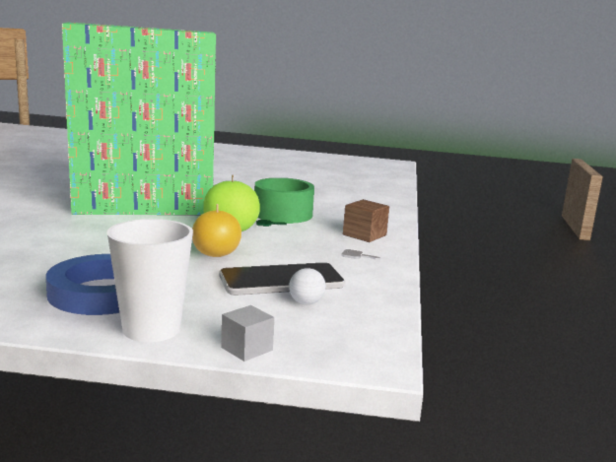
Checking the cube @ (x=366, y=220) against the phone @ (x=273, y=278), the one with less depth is the phone.
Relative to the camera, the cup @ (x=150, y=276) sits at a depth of 61.3 cm.
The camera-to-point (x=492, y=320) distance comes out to 229.8 cm.
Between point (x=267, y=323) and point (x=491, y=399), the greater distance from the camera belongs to point (x=491, y=399).
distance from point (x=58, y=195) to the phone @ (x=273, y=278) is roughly 47.6 cm
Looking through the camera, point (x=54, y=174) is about 120.7 cm away.
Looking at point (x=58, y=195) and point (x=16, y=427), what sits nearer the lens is point (x=58, y=195).
